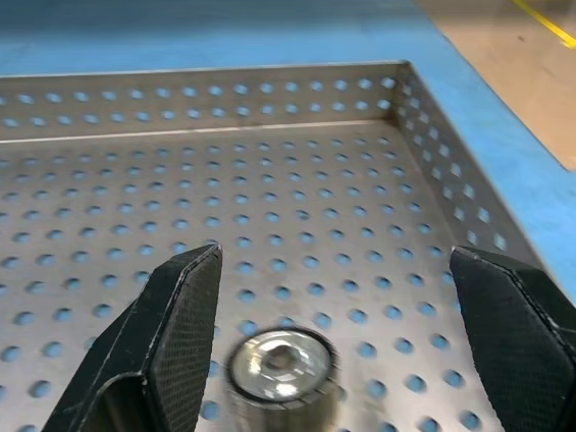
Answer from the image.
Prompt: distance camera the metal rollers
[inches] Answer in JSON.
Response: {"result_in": 4.5}

